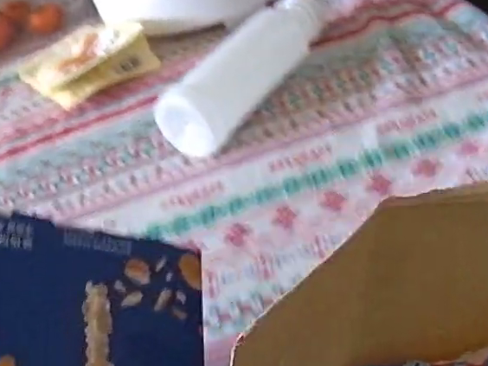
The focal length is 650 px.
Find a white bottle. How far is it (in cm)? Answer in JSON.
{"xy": [201, 111], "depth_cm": 39.7}
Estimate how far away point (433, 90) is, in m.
0.399
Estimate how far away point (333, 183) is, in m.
0.364
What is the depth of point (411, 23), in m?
0.469
